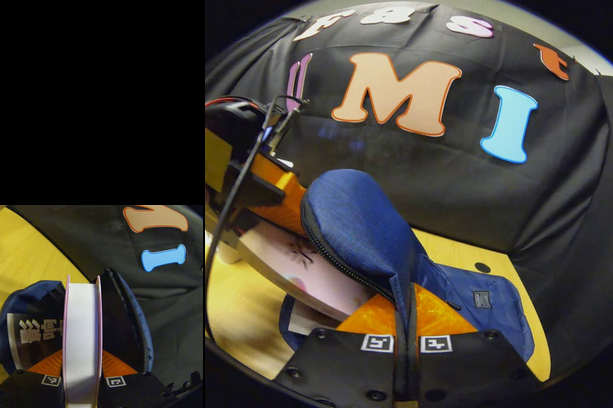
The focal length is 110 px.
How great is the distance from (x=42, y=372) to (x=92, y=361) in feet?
0.171

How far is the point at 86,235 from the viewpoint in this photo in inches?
12.79

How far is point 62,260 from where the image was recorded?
421 millimetres

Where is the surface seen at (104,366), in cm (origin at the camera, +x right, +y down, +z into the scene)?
(0.5, 7.1, 9.5)

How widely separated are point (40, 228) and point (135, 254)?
413mm

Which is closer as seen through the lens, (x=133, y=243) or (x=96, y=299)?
(x=96, y=299)

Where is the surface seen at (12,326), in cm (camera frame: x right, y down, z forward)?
(-14.7, 4.0, 13.0)

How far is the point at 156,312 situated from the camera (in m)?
0.638

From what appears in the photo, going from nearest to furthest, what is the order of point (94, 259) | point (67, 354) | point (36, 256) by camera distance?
point (67, 354), point (36, 256), point (94, 259)

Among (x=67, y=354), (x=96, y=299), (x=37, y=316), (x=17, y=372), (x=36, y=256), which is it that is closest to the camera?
(x=17, y=372)

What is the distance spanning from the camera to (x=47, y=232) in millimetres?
289

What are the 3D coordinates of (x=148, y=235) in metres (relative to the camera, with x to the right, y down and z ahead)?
(0.199, -0.308, 0.300)

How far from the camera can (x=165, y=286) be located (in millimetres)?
494

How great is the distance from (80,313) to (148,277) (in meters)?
0.463

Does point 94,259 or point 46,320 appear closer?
point 46,320

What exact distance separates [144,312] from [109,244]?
0.487 m

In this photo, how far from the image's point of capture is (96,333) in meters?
0.111

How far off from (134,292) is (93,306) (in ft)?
1.513

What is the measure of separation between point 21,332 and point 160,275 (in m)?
0.572

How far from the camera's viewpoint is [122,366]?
96mm

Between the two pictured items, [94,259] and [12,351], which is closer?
[12,351]

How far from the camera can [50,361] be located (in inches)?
3.71

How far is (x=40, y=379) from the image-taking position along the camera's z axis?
0.181ft
